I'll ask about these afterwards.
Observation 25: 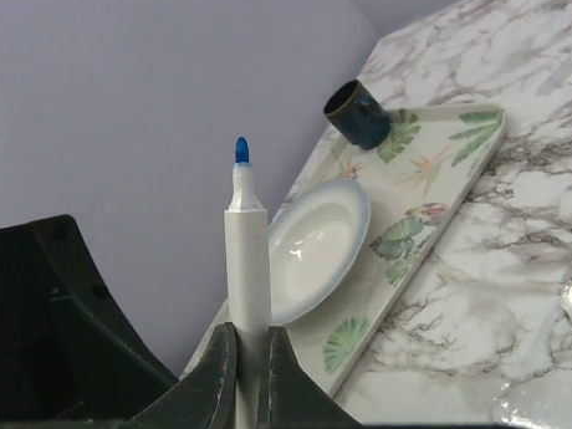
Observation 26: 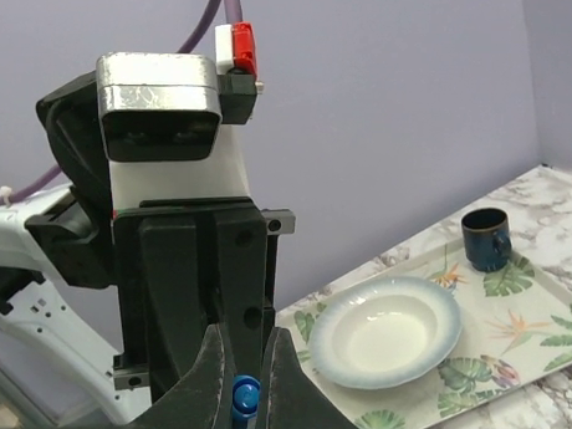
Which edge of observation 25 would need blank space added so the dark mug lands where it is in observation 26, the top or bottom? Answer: top
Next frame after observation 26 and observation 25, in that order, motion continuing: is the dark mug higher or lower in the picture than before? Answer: higher
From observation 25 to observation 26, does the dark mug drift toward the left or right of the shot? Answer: right
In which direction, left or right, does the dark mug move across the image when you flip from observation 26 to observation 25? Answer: left
